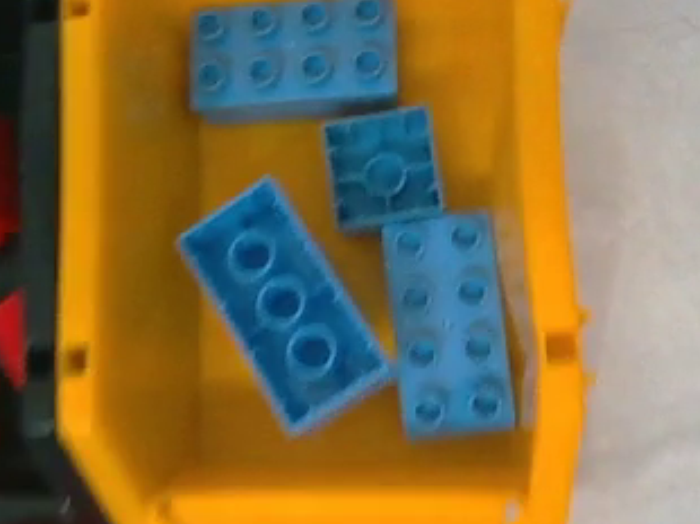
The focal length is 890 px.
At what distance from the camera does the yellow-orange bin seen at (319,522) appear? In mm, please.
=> 233 millimetres
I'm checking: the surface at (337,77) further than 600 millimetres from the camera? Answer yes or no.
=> no
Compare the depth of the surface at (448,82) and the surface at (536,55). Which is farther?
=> the surface at (448,82)
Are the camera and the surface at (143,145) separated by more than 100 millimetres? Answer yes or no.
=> yes
